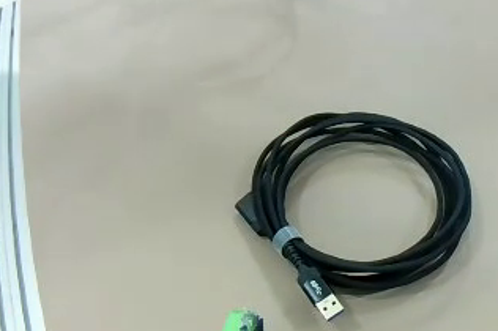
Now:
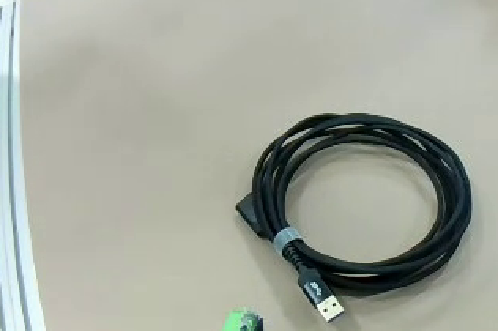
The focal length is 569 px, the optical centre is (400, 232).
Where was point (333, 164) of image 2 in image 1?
[333, 163]
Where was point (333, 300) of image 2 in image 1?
[332, 298]
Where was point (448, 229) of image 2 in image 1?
[448, 227]
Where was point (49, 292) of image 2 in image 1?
[49, 291]
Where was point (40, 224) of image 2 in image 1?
[40, 223]
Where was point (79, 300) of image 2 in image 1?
[79, 299]
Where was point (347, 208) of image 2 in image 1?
[347, 207]
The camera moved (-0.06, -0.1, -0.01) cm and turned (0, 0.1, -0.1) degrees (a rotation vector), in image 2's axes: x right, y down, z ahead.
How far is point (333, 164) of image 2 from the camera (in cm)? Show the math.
In image 1: (333, 163)
Lens distortion: small
Corrected for the turn = (333, 163) rotated by (0, -0.1, 0.1) degrees = (332, 163)
Parallax in x = 332 - 333 = -1 px, too small to triangulate
Estimated depth ≈ 42.2 cm
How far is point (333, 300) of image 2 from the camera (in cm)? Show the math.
In image 1: (332, 298)
Lens distortion: small
Corrected for the turn = (332, 298) rotated by (0, -0.1, 0.1) degrees = (331, 298)
Parallax in x = 331 - 333 = -2 px, too small to triangulate
Estimated depth ≈ 33.1 cm
